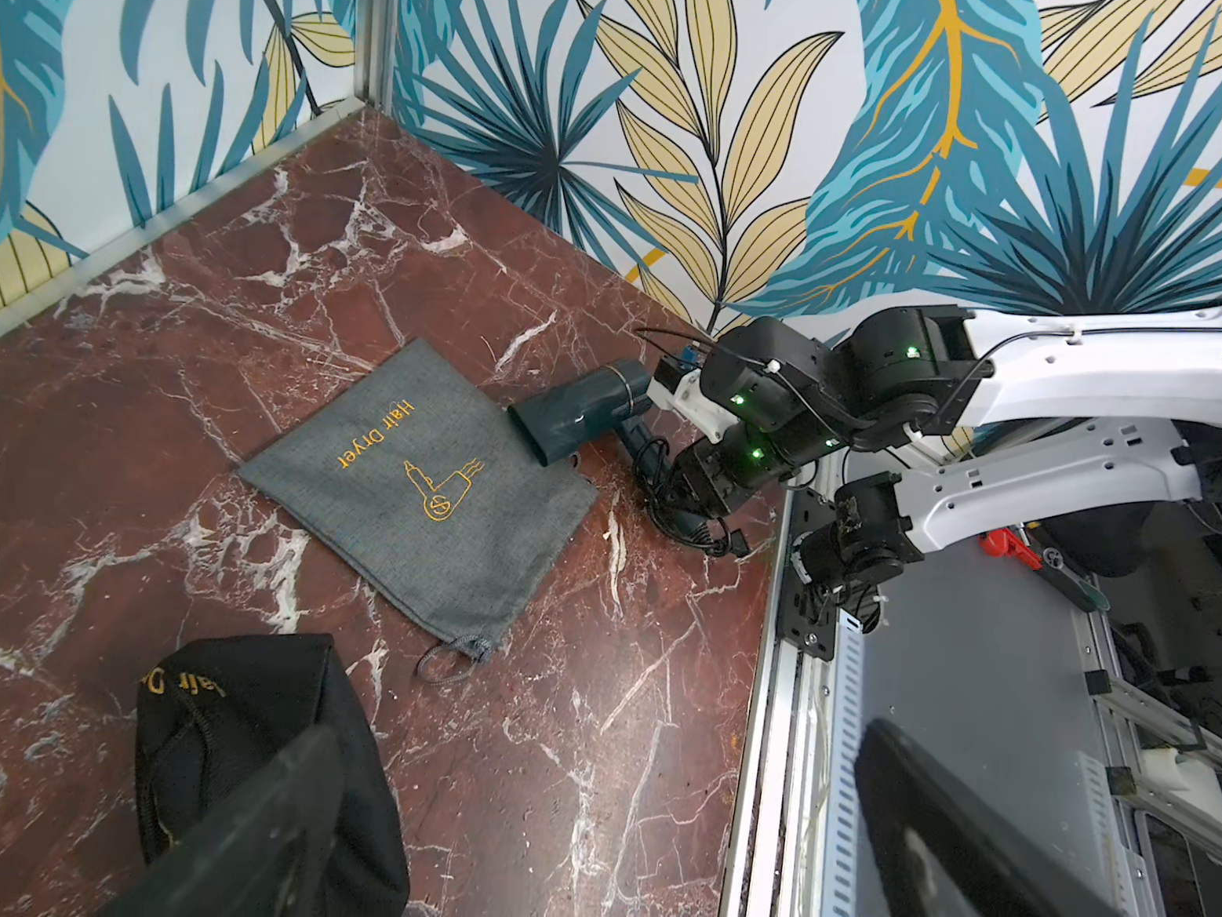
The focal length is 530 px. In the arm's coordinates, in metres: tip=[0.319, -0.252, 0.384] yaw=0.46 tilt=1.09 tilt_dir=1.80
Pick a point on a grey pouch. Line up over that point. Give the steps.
Grey pouch: pixel (409, 474)
Going straight down, the gripper lands at: (397, 796)
Gap right in the picture ≈ -0.036 m (measured in the arm's xy plane; from this camera angle, the point appears right of the landing spot)
Gap up in the picture ≈ 0.238 m
Picture right, in the arm's axes = (cos(yaw), sin(yaw)) = (cos(0.46), sin(0.46)) = (0.896, 0.444)
Picture up, in the arm's axes = (-sin(yaw), cos(yaw)) = (-0.444, 0.896)
Move = gap right × picture right + gap up × picture up = -0.036 × (0.896, 0.444) + 0.238 × (-0.444, 0.896) = (-0.138, 0.197) m
Target = tip + move = (0.319, -0.252) + (-0.138, 0.197) = (0.181, -0.055) m
Length of the move = √((-0.138)² + 0.197²) = 0.241 m
Lined up before moving (within 0.02 m)? 0.241 ≥ 0.02, so no
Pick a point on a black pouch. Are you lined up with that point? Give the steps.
Black pouch: pixel (230, 696)
Going straight down, the gripper lands at: (397, 796)
Gap right in the picture ≈ -0.106 m
Gap up in the picture ≈ 0.043 m
Picture right, in the arm's axes = (cos(yaw), sin(yaw)) = (cos(0.46), sin(0.46)) = (0.896, 0.444)
Picture up, in the arm's axes = (-sin(yaw), cos(yaw)) = (-0.444, 0.896)
Move = gap right × picture right + gap up × picture up = -0.106 × (0.896, 0.444) + 0.043 × (-0.444, 0.896) = (-0.114, -0.009) m
Target = tip + move = (0.319, -0.252) + (-0.114, -0.009) = (0.205, -0.261) m
Length of the move = √((-0.114)² + (-0.009)²) = 0.114 m
Lined up (within 0.02 m)? 0.114 ≥ 0.02, so no
